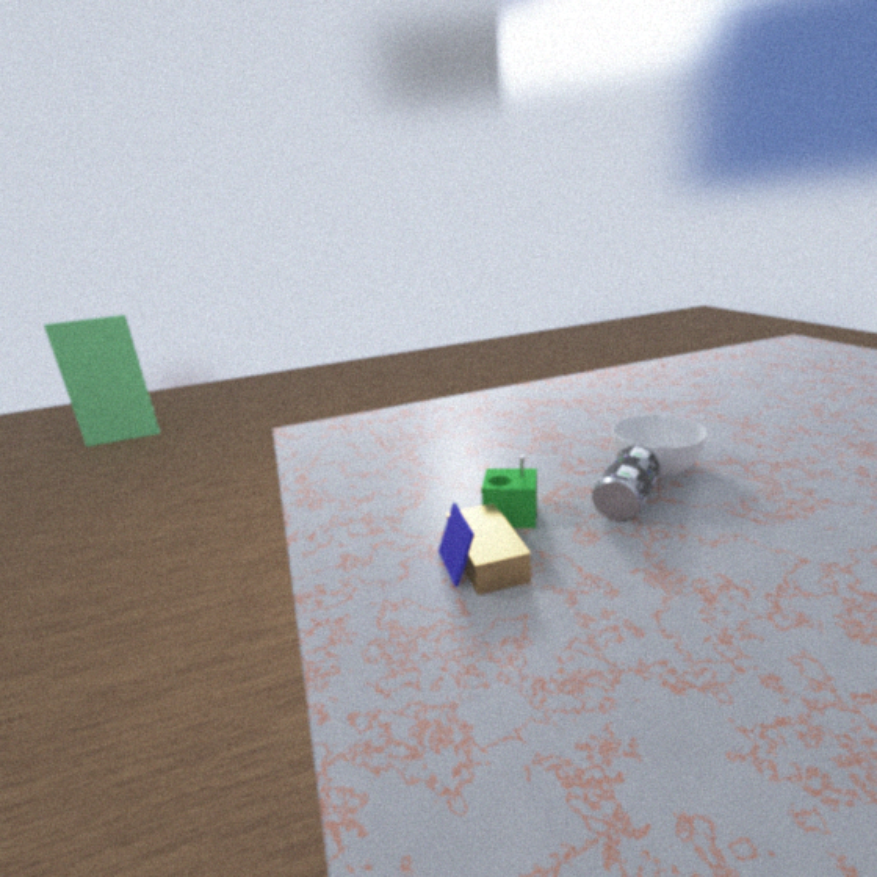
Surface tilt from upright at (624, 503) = 0°
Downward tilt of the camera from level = 22°
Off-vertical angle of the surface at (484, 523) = 90°
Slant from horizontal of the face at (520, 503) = 90°
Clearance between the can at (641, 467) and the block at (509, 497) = 7.5 cm
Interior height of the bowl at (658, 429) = 6.0 cm
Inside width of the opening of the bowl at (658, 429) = 13.5 cm
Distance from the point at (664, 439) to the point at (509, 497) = 35.2 cm
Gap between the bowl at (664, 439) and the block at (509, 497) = 16.1 cm
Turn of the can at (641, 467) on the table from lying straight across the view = 58°
